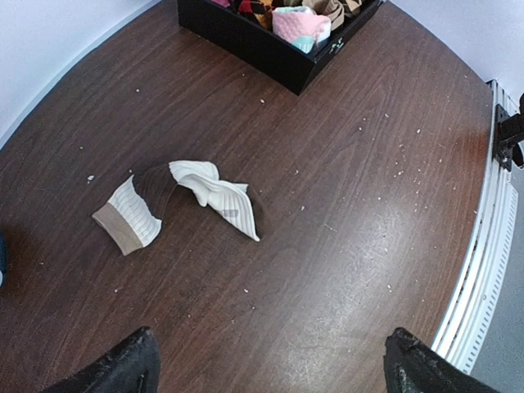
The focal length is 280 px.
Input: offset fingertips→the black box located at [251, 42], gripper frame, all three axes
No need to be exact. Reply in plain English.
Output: To touch the black box, the robot must shift its gripper 29 millimetres left, 152 millimetres up and 339 millimetres forward.
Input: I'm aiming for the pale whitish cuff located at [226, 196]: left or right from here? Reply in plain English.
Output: The lateral correction needed for the pale whitish cuff located at [226, 196] is to the left.
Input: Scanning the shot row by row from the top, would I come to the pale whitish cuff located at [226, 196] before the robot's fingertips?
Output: Yes.
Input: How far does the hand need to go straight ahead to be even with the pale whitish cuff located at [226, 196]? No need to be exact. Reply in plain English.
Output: Along the tool axis, the pale whitish cuff located at [226, 196] sits beyond the tool tip by 217 millimetres.
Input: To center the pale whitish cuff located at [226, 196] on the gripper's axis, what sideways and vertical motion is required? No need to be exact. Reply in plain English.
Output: The alignment correction needed for the pale whitish cuff located at [226, 196] in the tool frame is 51 millimetres left and 30 millimetres down.
